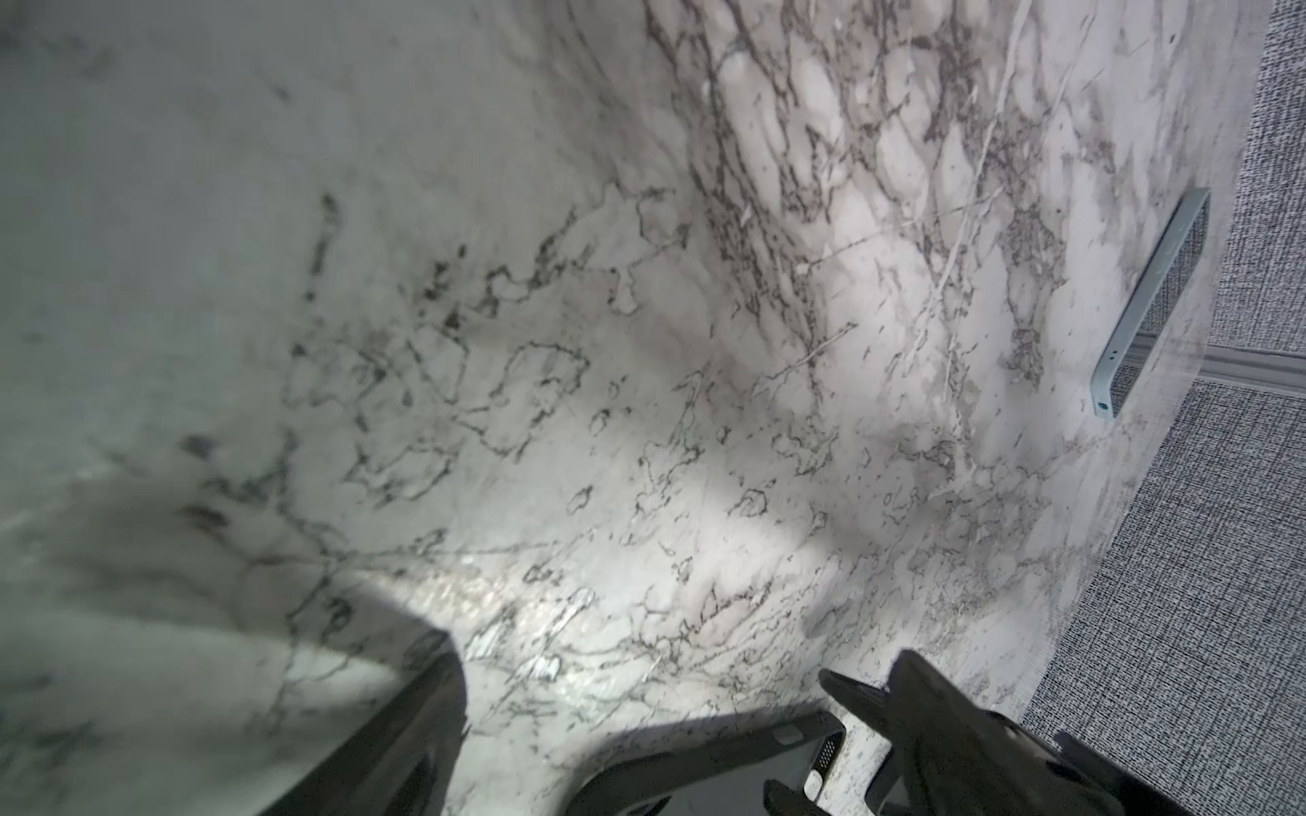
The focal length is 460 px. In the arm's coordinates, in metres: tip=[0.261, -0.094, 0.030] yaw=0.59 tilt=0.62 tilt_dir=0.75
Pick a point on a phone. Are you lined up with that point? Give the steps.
Phone: at (709, 780)
Going straight down, the gripper lands at: (603, 599)
Offset right in the image ~ 0.029 m
Offset up in the image ~ -0.076 m
Image right, in the arm's axes = (cos(yaw), sin(yaw)) = (cos(0.59), sin(0.59)) = (0.831, 0.556)
Image up, in the arm's axes = (-sin(yaw), cos(yaw)) = (-0.556, 0.831)
Move = offset right * image right + offset up * image up = 0.029 * (0.831, 0.556) + (-0.076) * (-0.556, 0.831) = (0.066, -0.047) m
New position = tip + move = (0.261, -0.094) + (0.066, -0.047) = (0.327, -0.141) m
Length of the move = sqrt(0.066**2 + (-0.047)**2) = 0.081 m
Lined up (within 0.02 m)? 0.081 >= 0.02, so no
